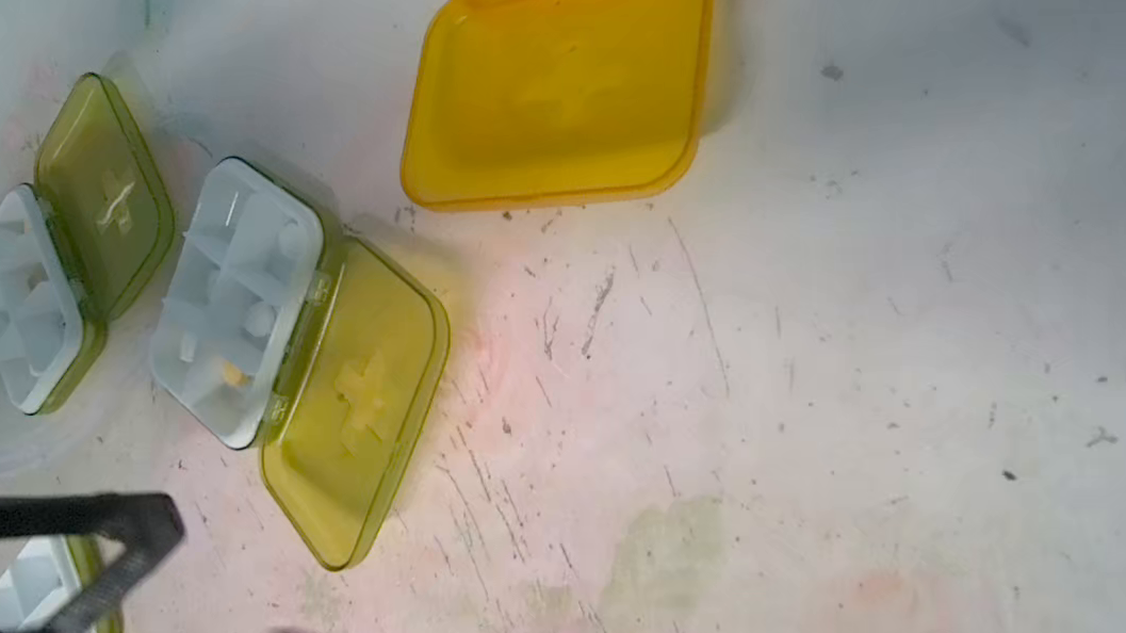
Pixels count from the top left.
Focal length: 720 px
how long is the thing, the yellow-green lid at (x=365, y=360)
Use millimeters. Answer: Roughly 102 mm.
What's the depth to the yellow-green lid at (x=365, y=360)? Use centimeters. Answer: Roughly 26.4 cm.
